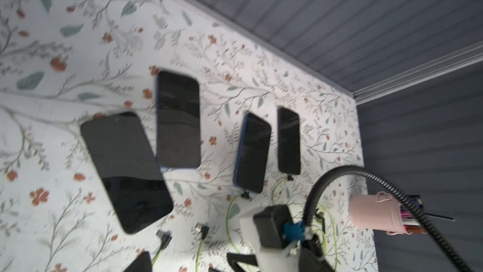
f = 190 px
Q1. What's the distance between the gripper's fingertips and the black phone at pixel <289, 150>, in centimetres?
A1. 37.7 centimetres

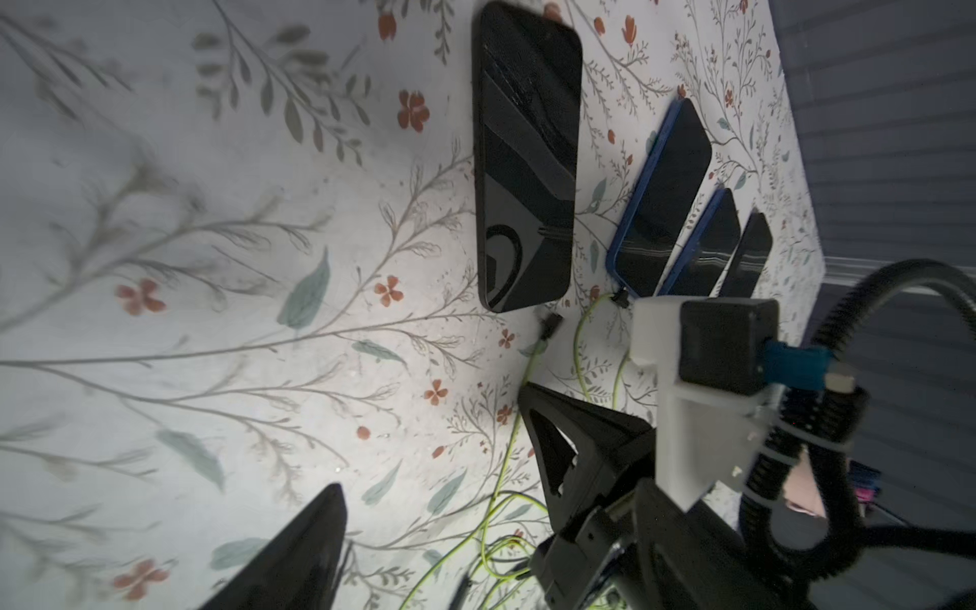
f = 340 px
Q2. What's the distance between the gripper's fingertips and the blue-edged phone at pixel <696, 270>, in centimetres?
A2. 32.9 centimetres

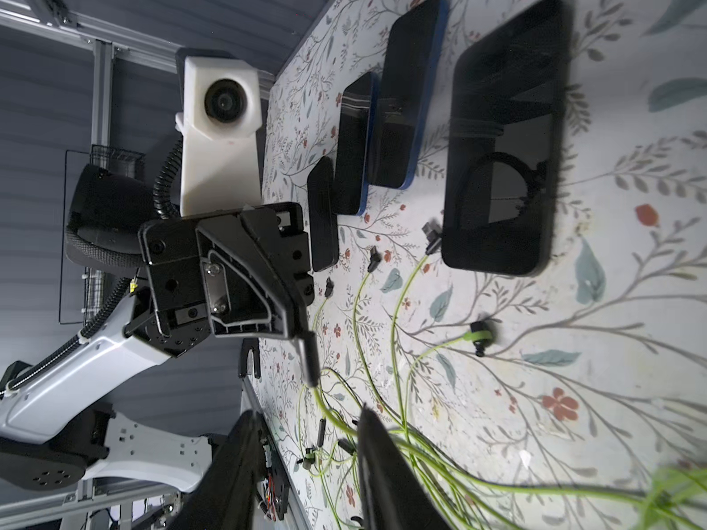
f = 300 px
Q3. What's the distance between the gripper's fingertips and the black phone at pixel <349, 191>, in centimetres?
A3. 29.5 centimetres

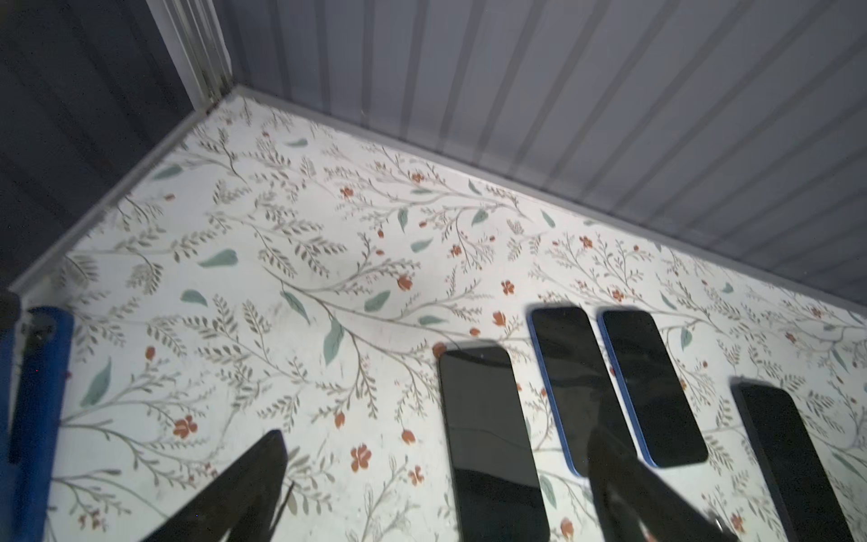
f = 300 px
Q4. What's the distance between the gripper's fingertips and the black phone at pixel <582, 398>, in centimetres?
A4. 25.1 centimetres

